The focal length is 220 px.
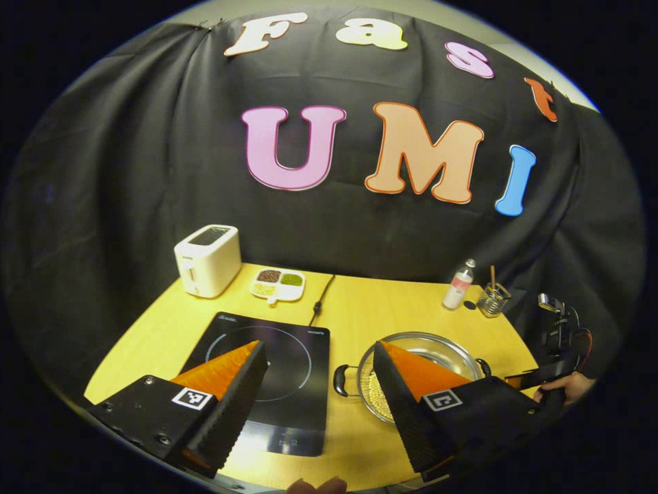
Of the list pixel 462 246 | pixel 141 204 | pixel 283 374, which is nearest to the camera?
pixel 283 374

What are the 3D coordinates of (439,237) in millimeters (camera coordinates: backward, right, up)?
(-632, 351, 35)

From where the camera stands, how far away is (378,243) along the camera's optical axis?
64.9cm

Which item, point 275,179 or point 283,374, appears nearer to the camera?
point 283,374

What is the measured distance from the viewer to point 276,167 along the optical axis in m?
0.56

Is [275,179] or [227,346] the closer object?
[227,346]

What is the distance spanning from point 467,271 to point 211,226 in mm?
781

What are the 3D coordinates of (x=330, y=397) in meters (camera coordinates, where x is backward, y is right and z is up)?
(-0.294, 0.006, -0.294)

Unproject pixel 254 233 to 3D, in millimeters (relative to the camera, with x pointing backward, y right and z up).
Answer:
(-654, -232, 48)

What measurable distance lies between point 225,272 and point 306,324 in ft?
0.90

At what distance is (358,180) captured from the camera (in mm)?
564

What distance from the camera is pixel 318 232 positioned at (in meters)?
0.64

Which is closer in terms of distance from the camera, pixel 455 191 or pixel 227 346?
pixel 227 346

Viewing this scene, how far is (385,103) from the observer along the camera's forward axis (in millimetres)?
447

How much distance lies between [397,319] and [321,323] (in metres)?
0.20

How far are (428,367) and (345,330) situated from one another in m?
0.40

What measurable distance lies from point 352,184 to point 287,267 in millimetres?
361

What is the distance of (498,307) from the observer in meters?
0.53

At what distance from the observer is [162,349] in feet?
1.00

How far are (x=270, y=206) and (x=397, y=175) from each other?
37.0 centimetres

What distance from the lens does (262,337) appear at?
14.96 inches

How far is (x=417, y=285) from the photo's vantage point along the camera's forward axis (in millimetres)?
695

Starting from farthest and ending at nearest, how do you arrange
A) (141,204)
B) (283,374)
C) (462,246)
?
1. (462,246)
2. (141,204)
3. (283,374)
